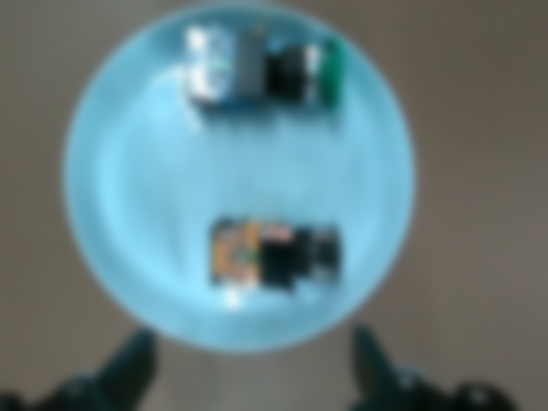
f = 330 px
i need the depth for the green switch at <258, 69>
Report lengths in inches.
about 6.3 inches
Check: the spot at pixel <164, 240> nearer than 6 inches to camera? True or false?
false
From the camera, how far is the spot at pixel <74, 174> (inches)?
about 6.6 inches
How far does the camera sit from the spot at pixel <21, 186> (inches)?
about 7.2 inches
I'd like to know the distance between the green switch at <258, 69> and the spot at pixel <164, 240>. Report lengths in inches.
about 4.2 inches
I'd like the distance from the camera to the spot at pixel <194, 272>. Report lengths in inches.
about 7.6 inches
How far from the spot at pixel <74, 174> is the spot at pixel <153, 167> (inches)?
about 1.5 inches
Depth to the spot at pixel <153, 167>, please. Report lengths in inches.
about 7.3 inches
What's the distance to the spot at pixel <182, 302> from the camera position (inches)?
about 7.5 inches
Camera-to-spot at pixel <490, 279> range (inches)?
about 8.2 inches
